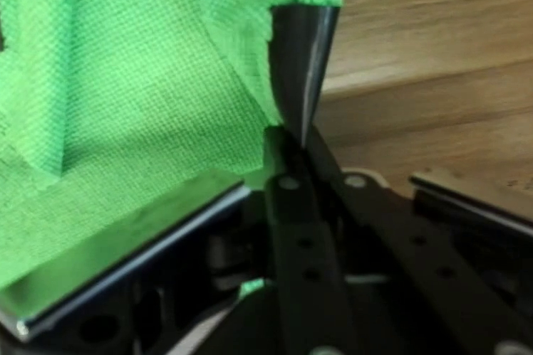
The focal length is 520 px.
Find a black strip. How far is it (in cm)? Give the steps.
Position in the image: (298, 55)
Edges: (282, 123), (306, 4)
Size in pixels = sqrt((306 - 282)^2 + (123 - 4)^2) = 121 px
Actual size ≈ 3.4 cm
Distance from the camera = focal length * actual size / size in pixels = 520 * 3.4 / 121 = 14.6 cm
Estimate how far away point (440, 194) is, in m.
0.12
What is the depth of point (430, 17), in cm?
18.0
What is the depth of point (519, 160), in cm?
22.3
